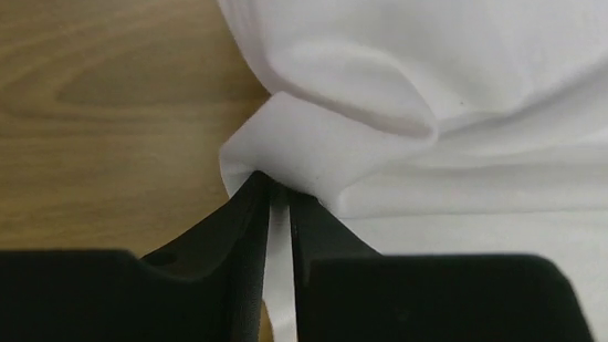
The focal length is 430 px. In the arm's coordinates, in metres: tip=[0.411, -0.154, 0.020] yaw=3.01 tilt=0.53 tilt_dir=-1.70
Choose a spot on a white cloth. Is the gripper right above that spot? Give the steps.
White cloth: at (436, 11)
Where the gripper would land: (276, 169)
Gap right in the image ≈ 0.051 m
Gap up in the image ≈ 0.055 m
Image right, in the arm's axes = (cos(yaw), sin(yaw)) = (cos(3.01), sin(3.01)) = (-0.991, 0.131)
Image up, in the arm's axes = (-sin(yaw), cos(yaw)) = (-0.131, -0.991)
Move = gap right * image right + gap up * image up = 0.051 * (-0.991, 0.131) + 0.055 * (-0.131, -0.991) = (-0.058, -0.048) m
New position = tip + move = (0.411, -0.154) + (-0.058, -0.048) = (0.353, -0.202) m
Distance to move = sqrt((-0.058)^2 + (-0.048)^2) = 0.075 m
Lined up (within 0.02 m)? 0.075 >= 0.02, so no
